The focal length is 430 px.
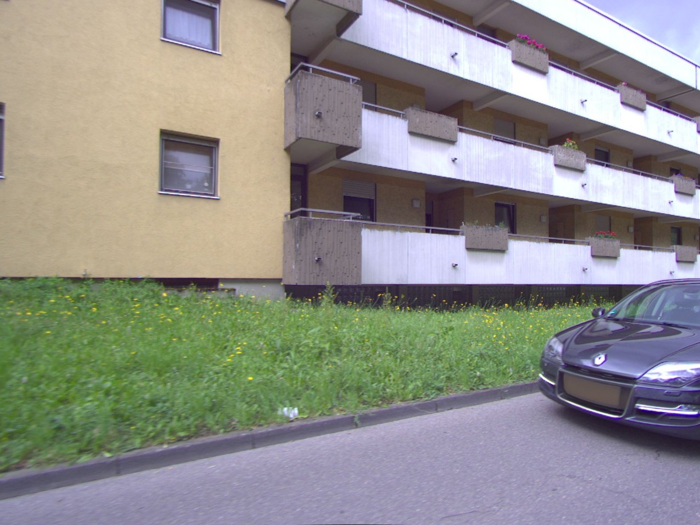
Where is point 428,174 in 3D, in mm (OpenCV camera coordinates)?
(2264, -2445, 12442)

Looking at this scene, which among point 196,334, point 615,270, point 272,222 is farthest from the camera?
point 615,270

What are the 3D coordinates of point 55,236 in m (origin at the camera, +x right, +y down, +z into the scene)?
(-4.79, -0.40, 7.07)

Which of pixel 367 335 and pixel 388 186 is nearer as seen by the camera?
pixel 367 335

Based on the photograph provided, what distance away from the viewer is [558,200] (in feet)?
53.9

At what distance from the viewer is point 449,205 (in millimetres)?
14178

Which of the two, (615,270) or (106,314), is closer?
(106,314)

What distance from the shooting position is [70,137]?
7182mm

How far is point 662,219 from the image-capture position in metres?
20.1

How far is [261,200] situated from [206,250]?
1.48 metres

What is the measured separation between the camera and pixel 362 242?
1009 cm

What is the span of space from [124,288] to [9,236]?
5.95 feet

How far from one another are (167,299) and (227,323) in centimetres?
153

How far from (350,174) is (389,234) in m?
2.24

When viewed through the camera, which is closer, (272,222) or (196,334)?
(196,334)

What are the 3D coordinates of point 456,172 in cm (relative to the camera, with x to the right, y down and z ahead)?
(288, -234, 1163)

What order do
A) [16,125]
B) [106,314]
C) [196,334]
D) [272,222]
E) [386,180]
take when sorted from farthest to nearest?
[386,180]
[272,222]
[16,125]
[106,314]
[196,334]

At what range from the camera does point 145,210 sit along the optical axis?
7748mm

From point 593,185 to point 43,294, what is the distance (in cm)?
1568

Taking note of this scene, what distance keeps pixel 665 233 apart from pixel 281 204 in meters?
19.8

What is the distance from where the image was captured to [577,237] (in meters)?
16.8

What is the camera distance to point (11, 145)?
682 cm

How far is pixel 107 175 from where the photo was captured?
7.44 metres
